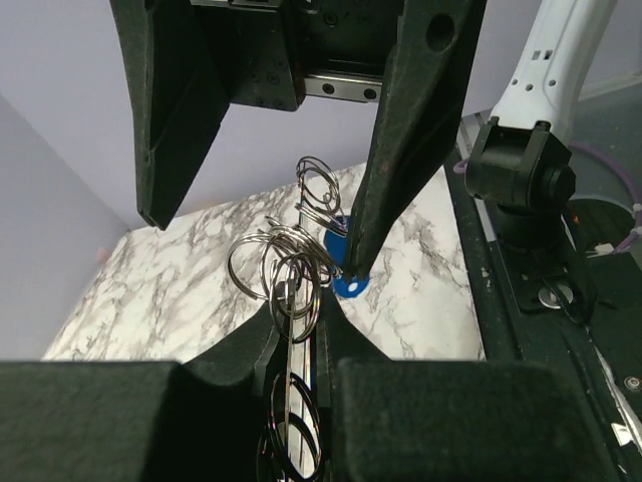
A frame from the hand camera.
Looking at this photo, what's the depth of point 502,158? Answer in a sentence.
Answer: That's 36.1 centimeters.
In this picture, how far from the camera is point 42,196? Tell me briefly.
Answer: 74.4 centimeters or so.
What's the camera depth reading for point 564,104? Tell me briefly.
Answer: Somewhere near 34.3 centimeters.
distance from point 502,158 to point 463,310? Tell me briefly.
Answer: ~16.4 centimeters
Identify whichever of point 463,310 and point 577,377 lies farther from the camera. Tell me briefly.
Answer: point 463,310
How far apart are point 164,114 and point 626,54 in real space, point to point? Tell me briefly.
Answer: About 69.8 centimeters.
